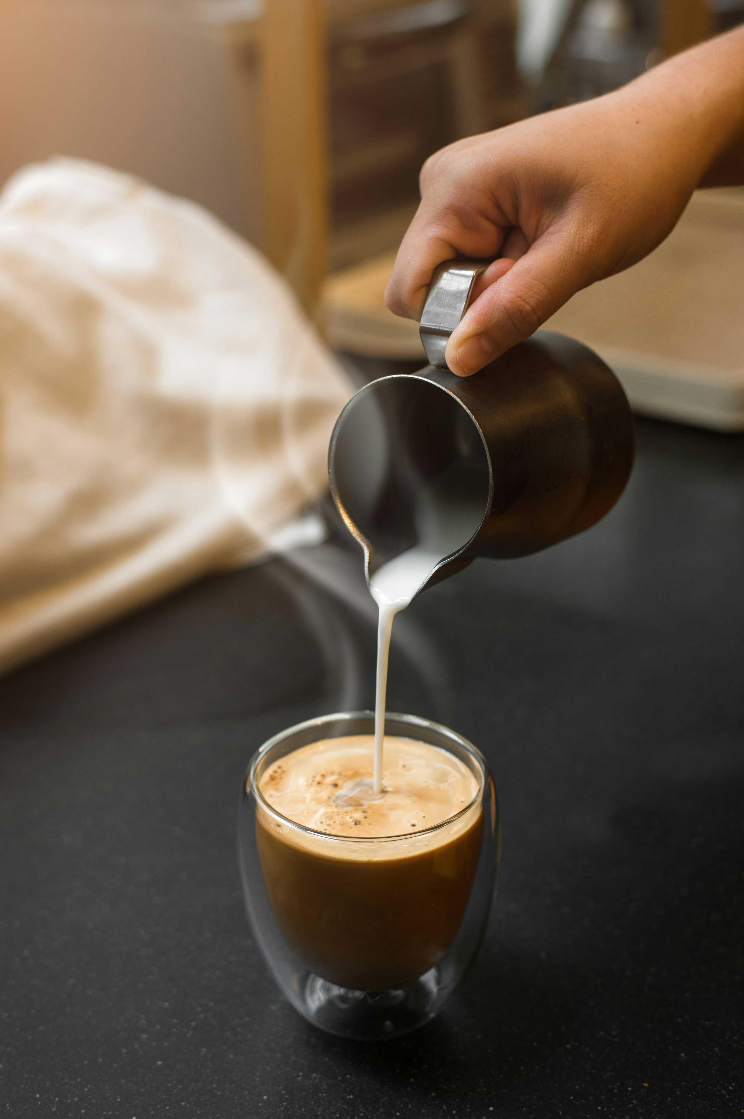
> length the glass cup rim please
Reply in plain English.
The physical length of the glass cup rim comes to roughly 8.2 centimetres.
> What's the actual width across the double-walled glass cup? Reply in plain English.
Side to side, the width of the double-walled glass cup is about 8.1 centimetres.
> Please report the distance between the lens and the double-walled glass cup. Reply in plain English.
In camera coordinates, the double-walled glass cup has a depth of 51.4 centimetres.
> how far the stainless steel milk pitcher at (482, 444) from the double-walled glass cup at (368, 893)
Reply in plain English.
Between the stainless steel milk pitcher at (482, 444) and the double-walled glass cup at (368, 893), the distance is 14.9 centimetres.
